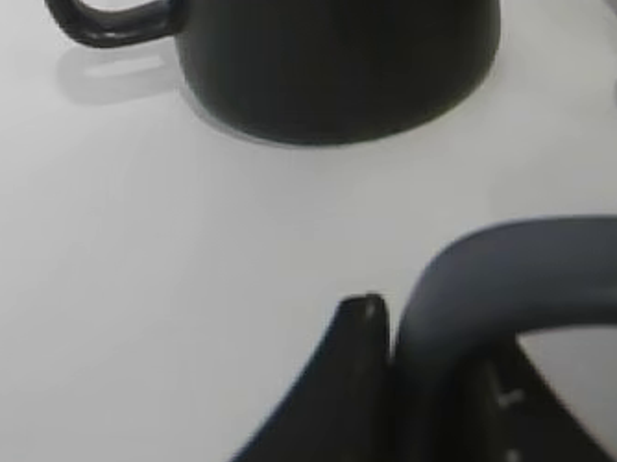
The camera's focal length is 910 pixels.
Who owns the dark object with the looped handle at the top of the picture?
The photo can't tell us who owns it.
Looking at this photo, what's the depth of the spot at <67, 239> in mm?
Somewhere near 212 mm.
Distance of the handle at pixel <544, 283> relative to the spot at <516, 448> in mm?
16 mm or so.
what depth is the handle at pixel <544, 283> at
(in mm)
I'd say 89 mm.
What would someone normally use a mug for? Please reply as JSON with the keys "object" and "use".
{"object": "mug", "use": "holding drinks such as coffee or tea"}
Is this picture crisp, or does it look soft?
Soft and rather blurry
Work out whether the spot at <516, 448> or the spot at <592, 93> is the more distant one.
I'd go with the spot at <592, 93>.
